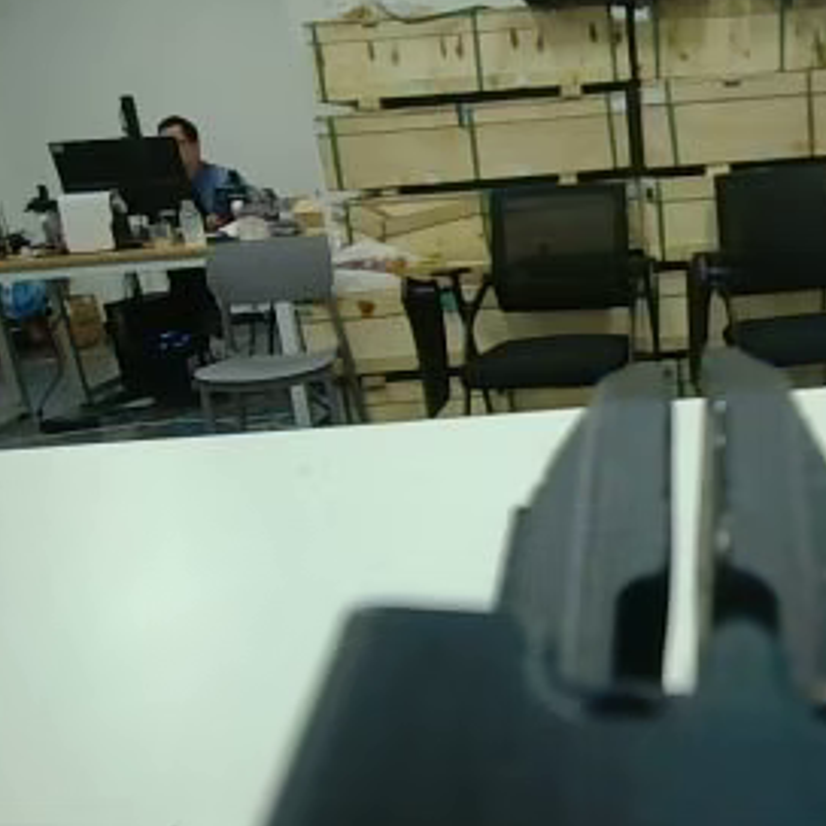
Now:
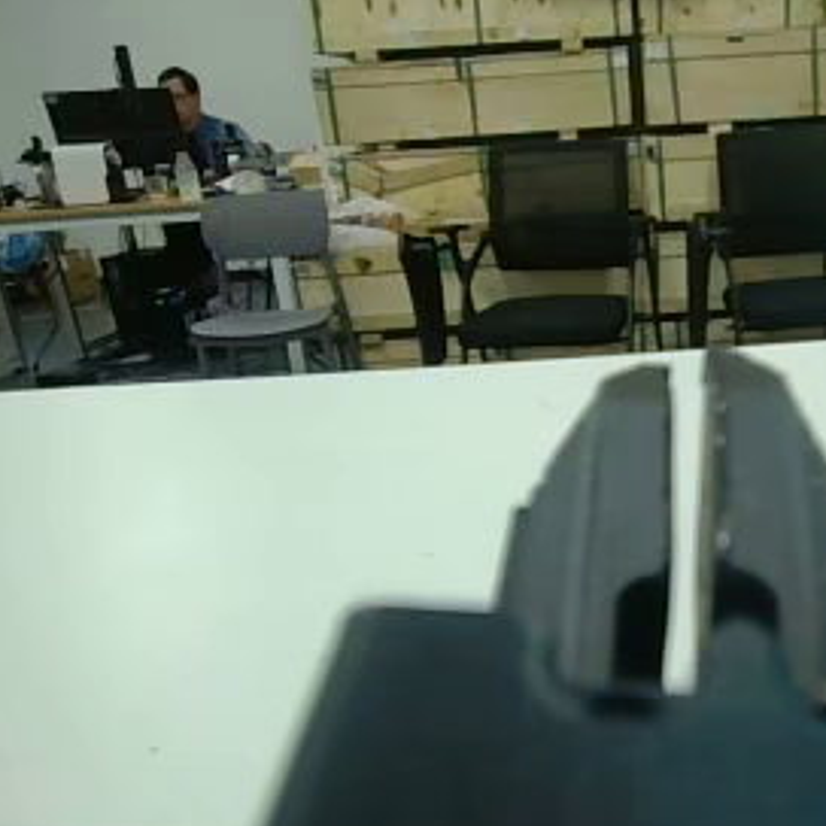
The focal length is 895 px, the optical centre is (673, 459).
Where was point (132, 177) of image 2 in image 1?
[137, 224]
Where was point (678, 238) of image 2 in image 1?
[678, 277]
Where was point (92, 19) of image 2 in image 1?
[96, 66]
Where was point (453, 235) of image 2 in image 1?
[456, 278]
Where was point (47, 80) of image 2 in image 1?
[52, 130]
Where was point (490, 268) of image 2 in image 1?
[492, 310]
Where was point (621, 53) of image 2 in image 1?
[619, 98]
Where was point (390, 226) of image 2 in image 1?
[392, 269]
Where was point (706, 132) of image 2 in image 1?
[704, 173]
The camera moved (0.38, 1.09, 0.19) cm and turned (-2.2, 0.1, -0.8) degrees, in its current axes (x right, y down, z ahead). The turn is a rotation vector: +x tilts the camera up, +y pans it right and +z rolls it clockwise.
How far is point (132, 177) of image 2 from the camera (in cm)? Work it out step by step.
In image 1: (137, 224)
Lens distortion: small
Without the rotation = (137, 224) rotated by (2.2, -0.1, 0.8) degrees = (133, 179)
Shift in y = 179 - 177 = 2 px, too small to triangulate
Depth: about 306.0 cm
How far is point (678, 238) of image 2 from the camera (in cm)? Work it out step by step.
In image 1: (678, 277)
Lens distortion: small
Without the rotation = (678, 277) rotated by (2.2, -0.1, 0.8) degrees = (679, 241)
Shift in y = 241 - 238 = 3 px, too small to triangulate
Depth: about 249.5 cm
